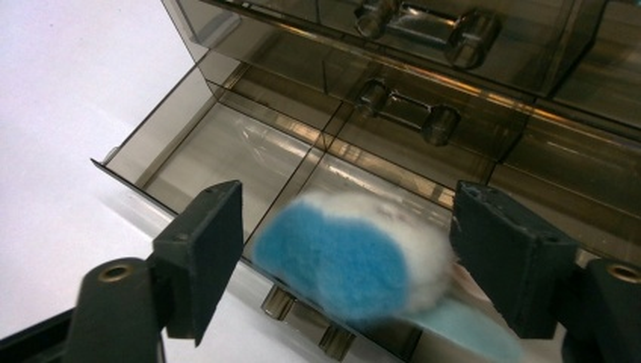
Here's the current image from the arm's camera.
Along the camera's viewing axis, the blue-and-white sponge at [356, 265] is 71mm out.
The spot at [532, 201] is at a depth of 144mm.
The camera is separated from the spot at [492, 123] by 102mm.
